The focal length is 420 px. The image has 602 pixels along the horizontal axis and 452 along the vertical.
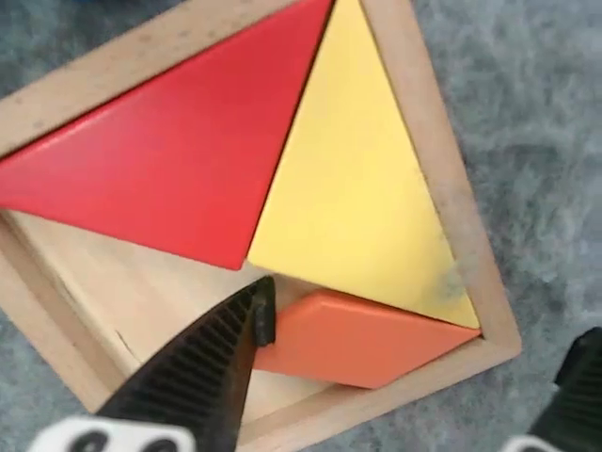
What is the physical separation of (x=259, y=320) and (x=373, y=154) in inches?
2.14

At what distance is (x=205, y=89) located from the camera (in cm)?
10.5

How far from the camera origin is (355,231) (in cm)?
12.0

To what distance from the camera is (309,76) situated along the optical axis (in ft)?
0.349

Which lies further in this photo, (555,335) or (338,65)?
(555,335)

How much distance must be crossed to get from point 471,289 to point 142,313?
0.099m

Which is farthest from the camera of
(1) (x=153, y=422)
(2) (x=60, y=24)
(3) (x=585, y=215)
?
(3) (x=585, y=215)

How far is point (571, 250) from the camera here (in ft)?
0.426

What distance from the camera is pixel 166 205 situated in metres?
0.112

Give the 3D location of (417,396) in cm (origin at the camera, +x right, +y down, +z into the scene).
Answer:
(3.6, 5.7, 14.2)

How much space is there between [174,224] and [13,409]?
83mm

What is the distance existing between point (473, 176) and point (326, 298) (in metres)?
0.055

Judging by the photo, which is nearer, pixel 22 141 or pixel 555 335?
pixel 22 141

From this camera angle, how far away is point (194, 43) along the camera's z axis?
10.1 cm

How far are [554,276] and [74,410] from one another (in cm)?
15.5

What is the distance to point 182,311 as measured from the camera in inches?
5.09

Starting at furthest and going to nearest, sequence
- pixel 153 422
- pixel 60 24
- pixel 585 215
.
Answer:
pixel 585 215 → pixel 60 24 → pixel 153 422

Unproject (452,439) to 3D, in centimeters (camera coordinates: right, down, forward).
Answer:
(5.0, 7.4, 14.8)

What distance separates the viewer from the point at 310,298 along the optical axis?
0.418 ft

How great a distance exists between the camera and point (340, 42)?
0.104 metres

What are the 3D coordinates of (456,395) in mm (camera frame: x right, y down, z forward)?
(49, 56, 143)

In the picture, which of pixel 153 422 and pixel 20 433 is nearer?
pixel 153 422

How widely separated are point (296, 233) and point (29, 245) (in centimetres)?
7.5
